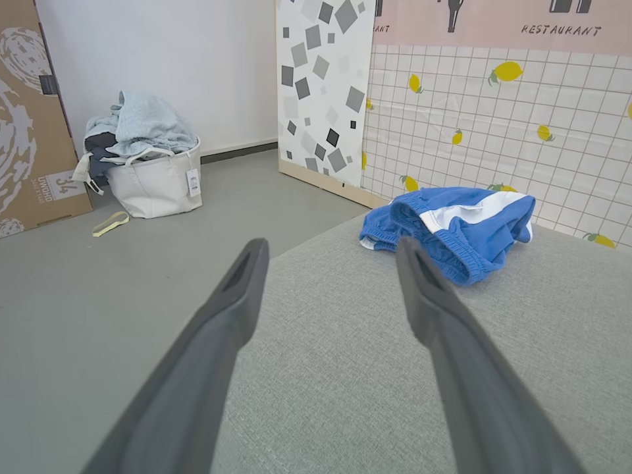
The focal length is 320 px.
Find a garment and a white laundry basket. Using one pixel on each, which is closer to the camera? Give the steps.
Garment: at (467, 222), depth ≈ 38.6 cm
White laundry basket: at (149, 183), depth ≈ 124.8 cm
Depths: 38.6 < 124.8
Answer: garment
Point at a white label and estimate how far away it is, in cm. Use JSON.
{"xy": [192, 176], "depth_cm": 133.2}
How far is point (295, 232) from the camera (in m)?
1.22
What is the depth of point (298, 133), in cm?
157.0
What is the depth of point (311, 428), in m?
0.24
